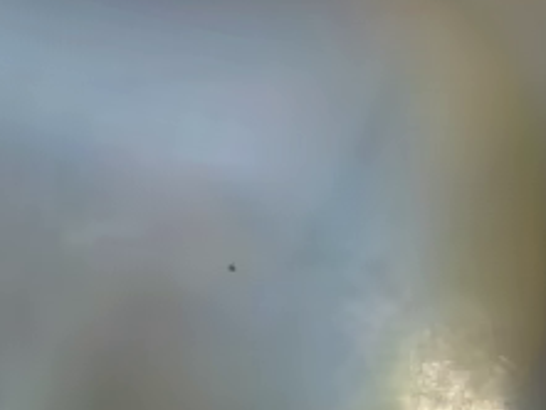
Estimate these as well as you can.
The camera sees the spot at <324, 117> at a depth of 3 in.
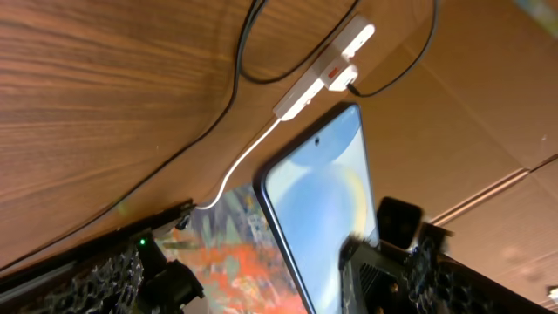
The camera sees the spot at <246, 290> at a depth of 46 in.
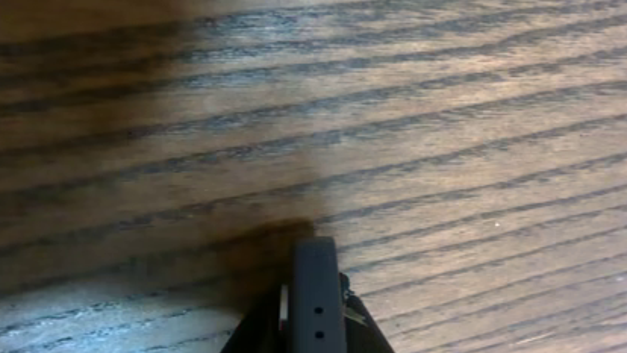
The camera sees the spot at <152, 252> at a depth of 3 in.
